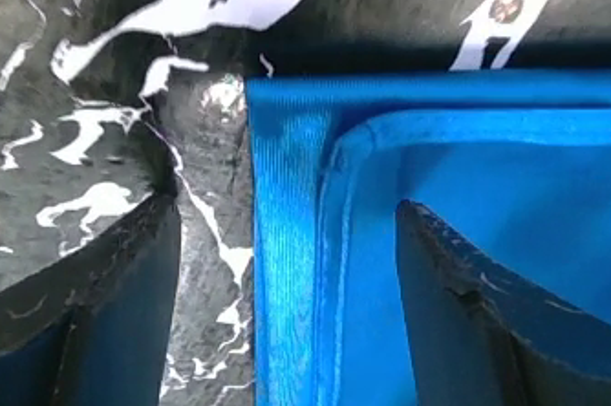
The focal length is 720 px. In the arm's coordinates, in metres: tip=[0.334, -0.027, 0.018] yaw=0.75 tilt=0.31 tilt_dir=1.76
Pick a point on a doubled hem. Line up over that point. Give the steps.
Doubled hem: at (289, 227)
Spot straight below the gripper: (290, 210)
Gap right in the image ≈ -0.001 m
Gap up in the image ≈ -0.005 m
Image right, in the arm's axes = (cos(yaw), sin(yaw)) = (cos(0.75), sin(0.75)) = (0.732, 0.682)
Image up, in the arm's axes = (-sin(yaw), cos(yaw)) = (-0.682, 0.732)
Move = gap right × image right + gap up × image up = -0.001 × (0.732, 0.682) + (-0.005) × (-0.682, 0.732) = (0.003, -0.004) m
New position = tip + move = (0.334, -0.027) + (0.003, -0.004) = (0.337, -0.031) m
Distance to move = √(0.003² + (-0.004)²) = 0.005 m
Lined up before moving (within 0.02 m)? 0.005 < 0.02, so yes
